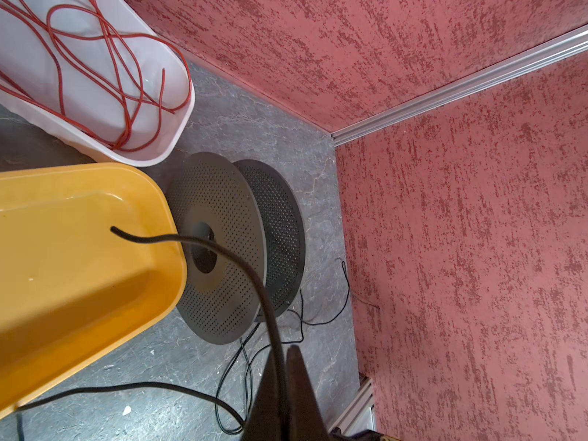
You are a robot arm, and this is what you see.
the grey perforated spool at (232, 305) z-depth:
25.5 cm
depth diff the spot at pixel (354, 218) - the white tray at (162, 153):
53.1 cm
estimated depth of the yellow tray at (48, 267):
24.3 cm
